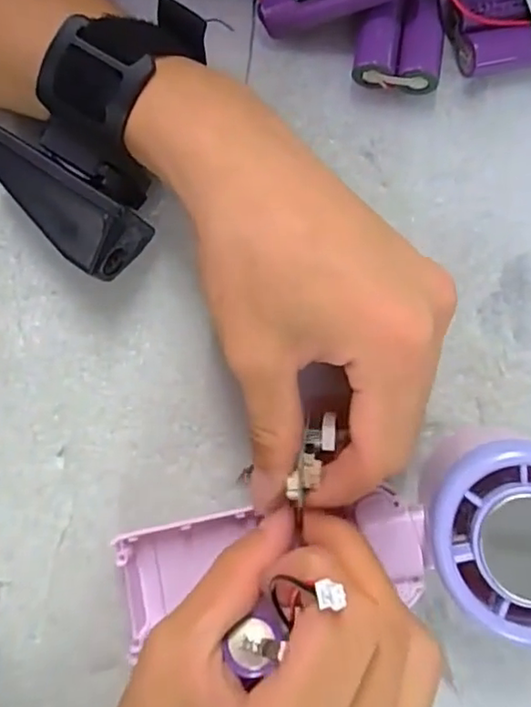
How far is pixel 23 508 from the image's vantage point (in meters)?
0.244

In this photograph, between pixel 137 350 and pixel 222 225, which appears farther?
pixel 137 350

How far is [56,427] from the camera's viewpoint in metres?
0.246

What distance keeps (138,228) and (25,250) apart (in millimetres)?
60

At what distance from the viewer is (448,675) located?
0.805ft

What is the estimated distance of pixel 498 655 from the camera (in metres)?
0.245

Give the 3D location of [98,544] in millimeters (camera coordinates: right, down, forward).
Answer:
(-63, 69, 245)

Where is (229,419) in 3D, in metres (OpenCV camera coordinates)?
(-0.014, 0.024, 0.249)

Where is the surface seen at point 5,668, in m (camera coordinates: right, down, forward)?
(-0.094, 0.110, 0.244)

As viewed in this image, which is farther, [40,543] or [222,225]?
[40,543]

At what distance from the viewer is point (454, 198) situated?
24.7 centimetres

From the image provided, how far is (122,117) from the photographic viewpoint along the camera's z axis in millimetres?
189

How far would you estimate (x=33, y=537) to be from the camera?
245 millimetres

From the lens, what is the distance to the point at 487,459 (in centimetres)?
19.3

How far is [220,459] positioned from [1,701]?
4.45 inches

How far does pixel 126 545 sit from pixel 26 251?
122 millimetres

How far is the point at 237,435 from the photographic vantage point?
0.249 metres

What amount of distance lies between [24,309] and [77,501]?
7.8cm

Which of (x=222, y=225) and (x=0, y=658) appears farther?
(x=0, y=658)

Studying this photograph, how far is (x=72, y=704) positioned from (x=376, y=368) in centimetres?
17.5

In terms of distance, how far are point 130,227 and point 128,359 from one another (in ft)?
0.189
